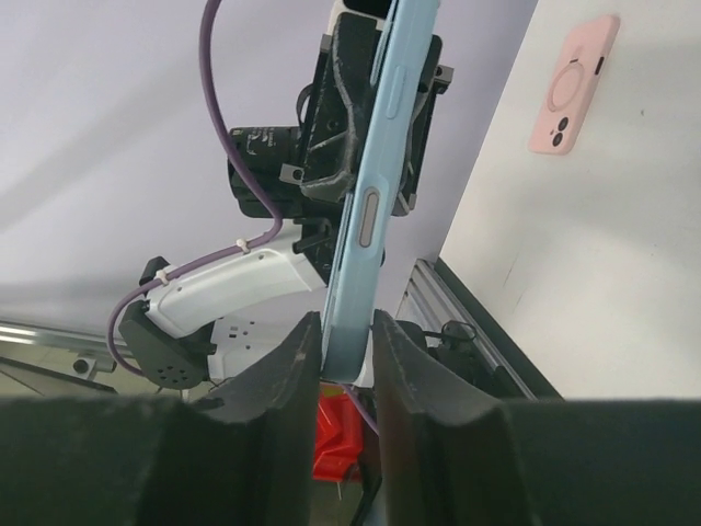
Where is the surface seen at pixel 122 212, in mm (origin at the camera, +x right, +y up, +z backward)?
(-389, 96, -719)

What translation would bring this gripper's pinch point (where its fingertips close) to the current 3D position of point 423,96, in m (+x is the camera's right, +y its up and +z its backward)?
(0.038, 0.106, -0.071)

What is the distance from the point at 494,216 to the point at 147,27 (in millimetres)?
572

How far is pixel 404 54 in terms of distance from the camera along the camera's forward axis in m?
0.13

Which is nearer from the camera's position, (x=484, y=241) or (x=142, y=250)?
(x=484, y=241)

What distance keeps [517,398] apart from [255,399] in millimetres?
463

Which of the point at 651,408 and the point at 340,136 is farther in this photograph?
the point at 340,136

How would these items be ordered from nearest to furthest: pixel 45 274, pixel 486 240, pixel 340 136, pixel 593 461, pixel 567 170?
pixel 593 461 < pixel 340 136 < pixel 567 170 < pixel 486 240 < pixel 45 274

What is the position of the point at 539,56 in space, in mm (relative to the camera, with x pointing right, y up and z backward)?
(258, 291, -582)

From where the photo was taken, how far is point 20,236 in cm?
71.4

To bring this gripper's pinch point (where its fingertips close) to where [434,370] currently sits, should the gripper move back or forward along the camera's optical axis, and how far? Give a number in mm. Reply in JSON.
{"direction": "back", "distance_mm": 55}

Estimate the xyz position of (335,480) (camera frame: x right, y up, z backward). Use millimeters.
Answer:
(-34, -458, -919)

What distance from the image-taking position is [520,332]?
0.50 meters

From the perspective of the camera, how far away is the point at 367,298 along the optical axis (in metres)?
0.14

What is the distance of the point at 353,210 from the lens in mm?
140

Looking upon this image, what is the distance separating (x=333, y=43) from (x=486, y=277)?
0.45 metres

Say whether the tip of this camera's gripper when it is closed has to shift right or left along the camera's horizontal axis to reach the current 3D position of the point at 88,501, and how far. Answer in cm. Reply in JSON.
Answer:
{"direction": "left", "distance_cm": 1.9}

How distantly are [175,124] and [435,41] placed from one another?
0.56 m

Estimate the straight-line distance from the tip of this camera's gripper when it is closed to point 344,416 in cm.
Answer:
76.8

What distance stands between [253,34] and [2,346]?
0.72 metres

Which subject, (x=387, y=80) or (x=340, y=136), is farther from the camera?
(x=340, y=136)

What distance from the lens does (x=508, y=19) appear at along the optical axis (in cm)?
68.6

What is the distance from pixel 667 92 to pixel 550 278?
20.3 centimetres

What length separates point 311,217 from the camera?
342mm

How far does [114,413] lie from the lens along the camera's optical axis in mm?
37

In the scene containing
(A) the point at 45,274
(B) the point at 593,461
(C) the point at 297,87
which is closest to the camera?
(B) the point at 593,461

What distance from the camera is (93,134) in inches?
26.09
